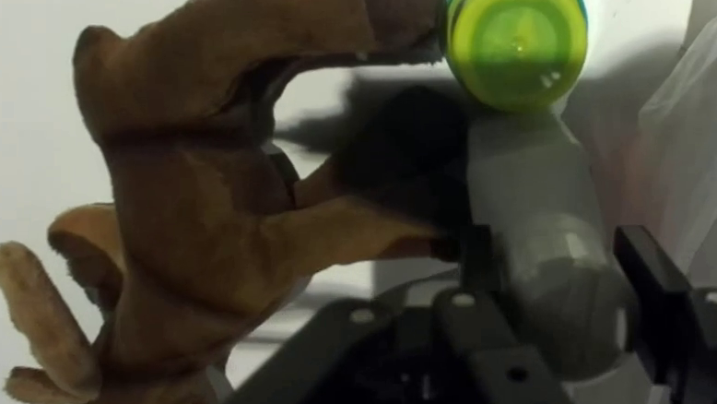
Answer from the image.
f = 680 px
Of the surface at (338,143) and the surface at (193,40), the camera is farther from the surface at (338,143).
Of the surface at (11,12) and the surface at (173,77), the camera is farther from the surface at (11,12).
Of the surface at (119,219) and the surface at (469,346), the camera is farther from the surface at (119,219).
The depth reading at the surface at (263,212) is 22.1 cm.
